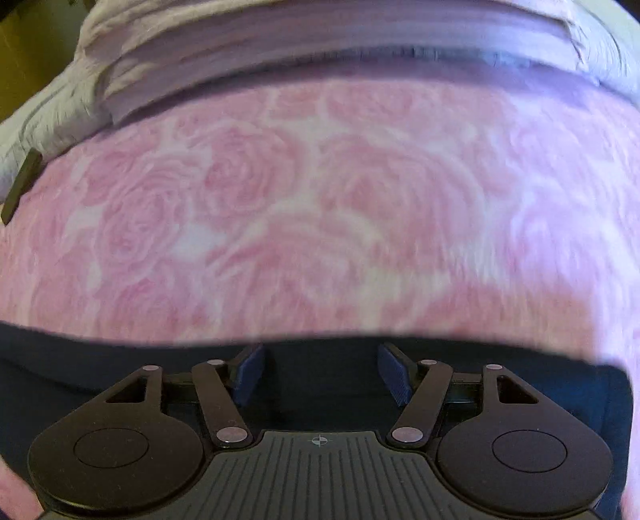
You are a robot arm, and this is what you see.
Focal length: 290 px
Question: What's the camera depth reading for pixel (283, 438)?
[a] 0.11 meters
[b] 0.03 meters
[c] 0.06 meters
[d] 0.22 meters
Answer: c

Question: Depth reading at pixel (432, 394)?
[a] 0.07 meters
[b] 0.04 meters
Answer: a

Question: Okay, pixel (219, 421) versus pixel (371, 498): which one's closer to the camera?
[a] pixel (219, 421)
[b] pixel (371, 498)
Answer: b

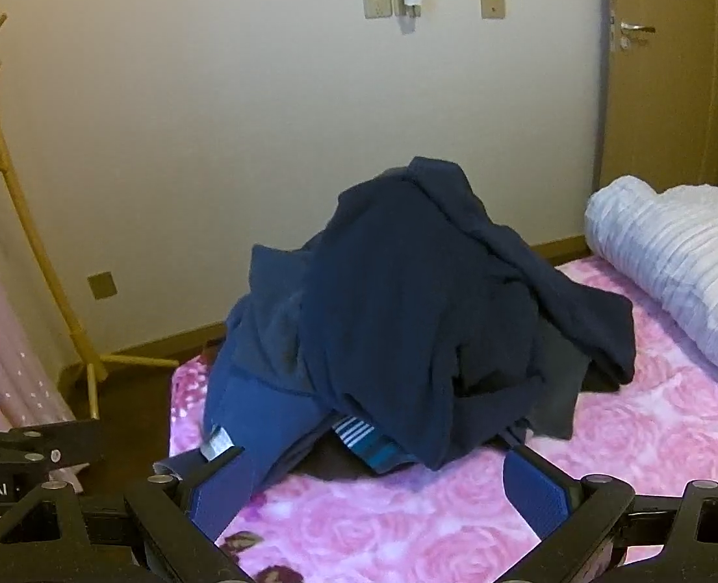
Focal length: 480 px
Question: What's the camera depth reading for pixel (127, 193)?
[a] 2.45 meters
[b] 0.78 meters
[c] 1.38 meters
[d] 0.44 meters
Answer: c

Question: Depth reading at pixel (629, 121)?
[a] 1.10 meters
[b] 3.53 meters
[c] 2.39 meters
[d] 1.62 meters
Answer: d

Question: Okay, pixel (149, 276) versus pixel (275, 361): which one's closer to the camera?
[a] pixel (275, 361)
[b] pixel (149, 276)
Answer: a

